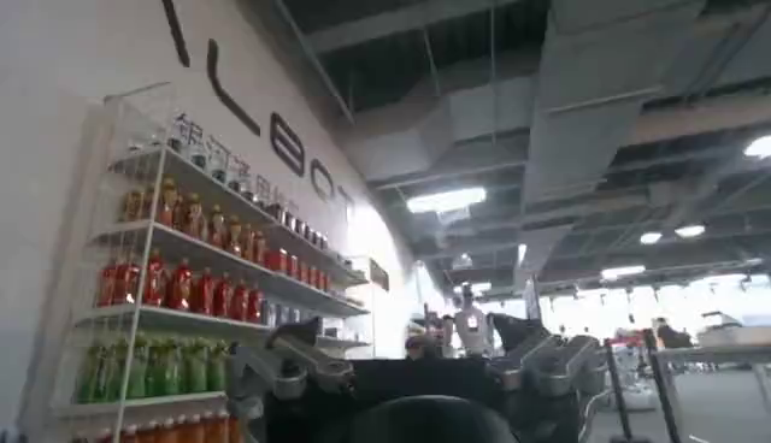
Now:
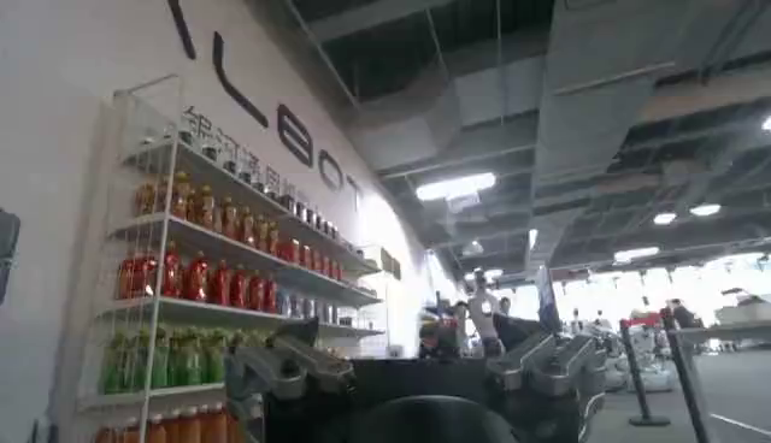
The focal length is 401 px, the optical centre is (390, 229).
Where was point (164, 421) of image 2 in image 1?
[139, 433]
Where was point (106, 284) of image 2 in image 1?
[86, 291]
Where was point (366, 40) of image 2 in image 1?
[362, 53]
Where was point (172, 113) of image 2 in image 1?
[163, 120]
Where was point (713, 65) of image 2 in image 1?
[698, 92]
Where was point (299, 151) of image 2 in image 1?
[291, 160]
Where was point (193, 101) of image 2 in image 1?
[185, 108]
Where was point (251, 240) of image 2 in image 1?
[237, 249]
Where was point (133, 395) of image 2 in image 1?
[107, 405]
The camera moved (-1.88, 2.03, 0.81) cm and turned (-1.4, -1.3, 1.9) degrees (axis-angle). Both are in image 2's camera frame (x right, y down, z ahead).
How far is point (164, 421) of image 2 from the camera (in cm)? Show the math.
Match in image 1: (139, 433)
Lens distortion: small
With the camera's turn undone = (139, 433) rotated by (1.4, 1.3, -1.9) degrees = (161, 426)
Disparity in y = 426 - 421 = 5 px, too small to triangulate
Estimated depth ≈ 139.7 cm
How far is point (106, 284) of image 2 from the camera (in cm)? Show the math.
Match in image 1: (86, 291)
Lens distortion: small
With the camera's turn undone = (86, 291) rotated by (1.4, 1.3, -1.9) degrees = (103, 290)
Disparity in y = 290 - 284 = 6 px, too small to triangulate
Estimated depth ≈ 143.4 cm
